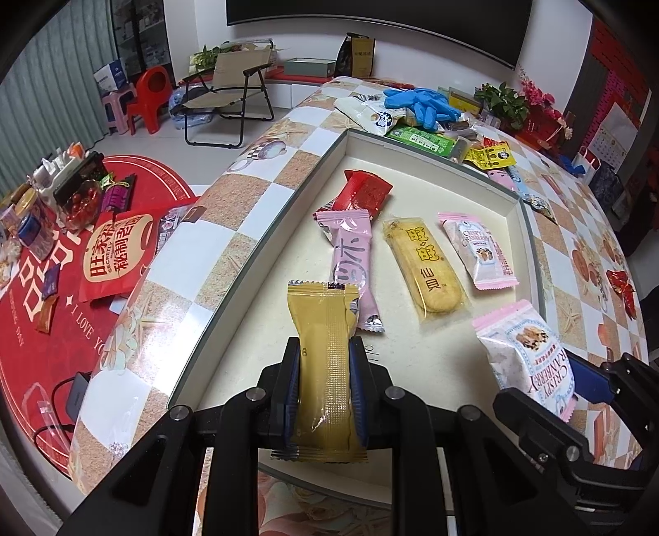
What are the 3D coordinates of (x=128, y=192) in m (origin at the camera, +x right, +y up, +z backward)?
(-0.399, 0.158, -0.373)

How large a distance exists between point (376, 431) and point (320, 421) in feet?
0.09

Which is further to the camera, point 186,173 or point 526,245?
point 186,173

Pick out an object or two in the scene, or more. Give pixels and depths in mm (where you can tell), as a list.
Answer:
- gold snack bar (324, 350): 106 mm
- red packet (365, 193): 198 mm
- red floor mat (40, 268)
- pink bar (353, 255): 162 mm
- shallow cream tray (264, 251): 155 mm
- yellow rice cracker (423, 264): 168 mm

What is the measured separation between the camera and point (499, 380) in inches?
3.54

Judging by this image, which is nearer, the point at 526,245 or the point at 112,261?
the point at 526,245

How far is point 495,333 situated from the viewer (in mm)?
95

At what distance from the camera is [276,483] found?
100mm

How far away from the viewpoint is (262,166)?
233 mm

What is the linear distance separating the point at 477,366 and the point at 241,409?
15.2 cm

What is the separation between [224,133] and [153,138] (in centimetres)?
66.2

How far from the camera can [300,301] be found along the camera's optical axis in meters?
0.13

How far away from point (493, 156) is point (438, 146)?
0.09m

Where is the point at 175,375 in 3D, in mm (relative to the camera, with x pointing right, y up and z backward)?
(-94, -64, -124)

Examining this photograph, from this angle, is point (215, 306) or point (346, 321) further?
point (215, 306)

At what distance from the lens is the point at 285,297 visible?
0.16m

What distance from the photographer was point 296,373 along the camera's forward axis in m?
0.09

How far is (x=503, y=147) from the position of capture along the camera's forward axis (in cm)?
28.8
